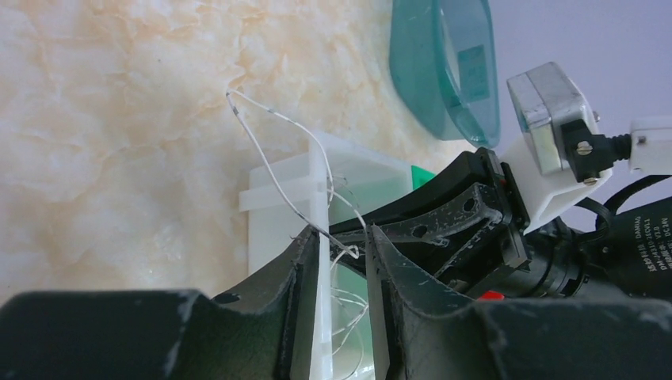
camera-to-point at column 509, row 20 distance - 27.7 inches
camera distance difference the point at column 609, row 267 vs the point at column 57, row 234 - 1.1 inches
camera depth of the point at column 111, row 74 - 7.6 inches
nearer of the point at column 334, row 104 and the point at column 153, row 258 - The point at column 153, row 258
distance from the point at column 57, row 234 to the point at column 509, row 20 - 32.2 inches
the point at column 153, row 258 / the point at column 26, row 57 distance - 4.6 inches
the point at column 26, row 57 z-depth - 6.5 inches
